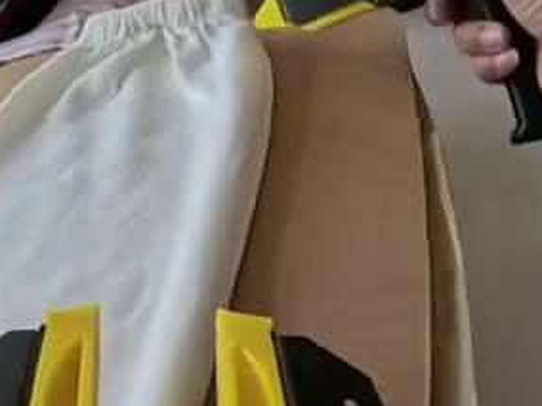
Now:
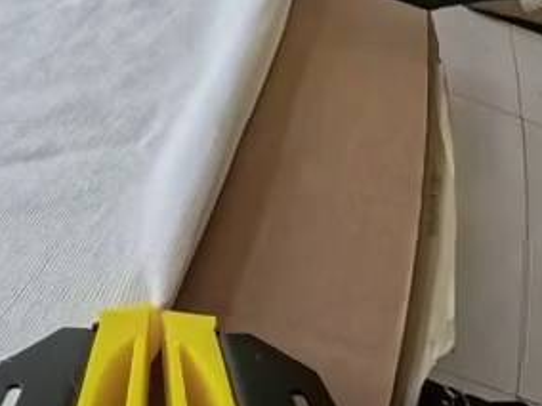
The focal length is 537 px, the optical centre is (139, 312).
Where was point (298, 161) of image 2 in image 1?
[294, 296]
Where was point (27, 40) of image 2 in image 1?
[31, 228]
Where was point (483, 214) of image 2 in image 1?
out of view
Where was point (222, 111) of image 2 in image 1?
[210, 264]
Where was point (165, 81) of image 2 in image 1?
[156, 243]
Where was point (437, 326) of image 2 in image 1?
out of view
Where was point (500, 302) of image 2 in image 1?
out of view
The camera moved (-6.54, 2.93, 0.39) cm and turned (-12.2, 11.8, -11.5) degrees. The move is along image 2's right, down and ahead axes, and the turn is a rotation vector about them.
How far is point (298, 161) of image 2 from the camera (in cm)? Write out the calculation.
Same point in image 1: (294, 296)
Lens distortion: too large to triangulate
Depth by eye ~ 32.5 cm
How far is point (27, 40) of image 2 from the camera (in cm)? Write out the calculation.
Same point in image 1: (31, 228)
Lens distortion: too large to triangulate
Depth by eye ~ 39.6 cm
